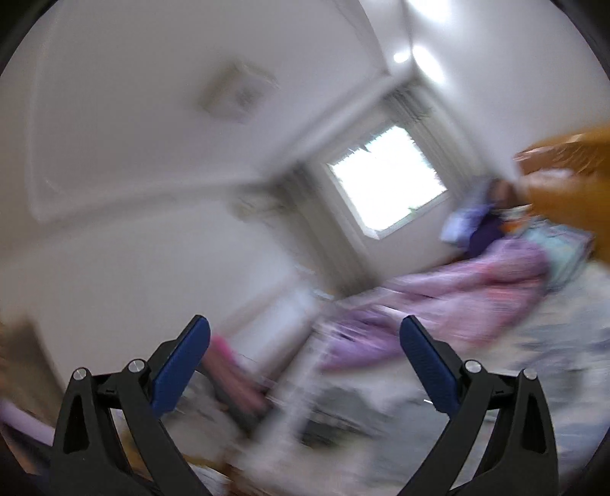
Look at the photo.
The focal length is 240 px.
From the lens, the spot at pixel [170, 216] is about 2.47 metres away.
The spot at pixel [374, 301] appears at a camera distance of 1.81 metres.
The spot at pixel [410, 306] sits 1.55 metres from the camera.
The z-distance from the camera to the spot at pixel [418, 122] is 2.70 metres.
The range from the camera to the spot at pixel [281, 224] is 4.04 metres.
The straight-line distance between the spot at pixel [299, 270] and the spot at pixel [418, 122] is 2.92 metres.
